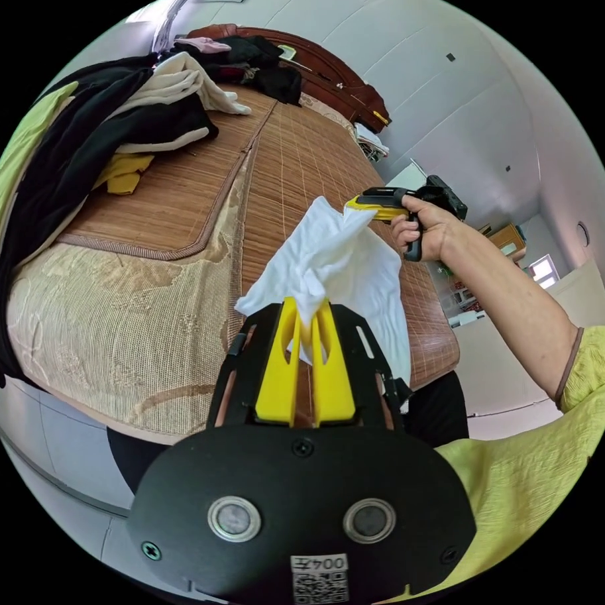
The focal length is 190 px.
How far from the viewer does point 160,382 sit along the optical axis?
0.108 metres

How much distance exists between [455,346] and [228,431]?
0.694 m

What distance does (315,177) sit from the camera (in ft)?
1.446

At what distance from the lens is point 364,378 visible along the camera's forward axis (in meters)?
0.072

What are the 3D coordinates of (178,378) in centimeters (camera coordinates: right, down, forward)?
(-9.4, 5.7, 11.7)

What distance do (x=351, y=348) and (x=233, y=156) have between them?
42.3 centimetres

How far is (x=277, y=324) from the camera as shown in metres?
0.098

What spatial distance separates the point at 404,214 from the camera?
0.260 meters

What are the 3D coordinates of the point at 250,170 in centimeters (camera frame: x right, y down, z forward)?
(-10.3, -26.4, 31.4)

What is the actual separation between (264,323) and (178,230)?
18.5 cm

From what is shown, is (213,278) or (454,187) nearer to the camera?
(213,278)

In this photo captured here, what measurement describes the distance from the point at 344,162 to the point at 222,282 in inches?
31.41

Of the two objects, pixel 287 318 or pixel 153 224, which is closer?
pixel 287 318

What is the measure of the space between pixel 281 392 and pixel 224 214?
0.255 m

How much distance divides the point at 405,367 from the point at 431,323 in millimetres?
251

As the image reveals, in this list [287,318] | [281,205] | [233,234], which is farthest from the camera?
[281,205]

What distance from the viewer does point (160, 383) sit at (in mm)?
108

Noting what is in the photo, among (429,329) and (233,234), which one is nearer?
(233,234)

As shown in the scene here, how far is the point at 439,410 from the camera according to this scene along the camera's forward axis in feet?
1.139

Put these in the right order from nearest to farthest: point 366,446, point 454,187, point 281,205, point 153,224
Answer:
point 366,446, point 153,224, point 281,205, point 454,187

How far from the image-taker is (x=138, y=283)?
0.130m

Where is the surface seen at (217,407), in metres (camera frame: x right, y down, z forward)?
(-0.033, 0.040, 0.061)

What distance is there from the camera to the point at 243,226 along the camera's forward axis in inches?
9.78
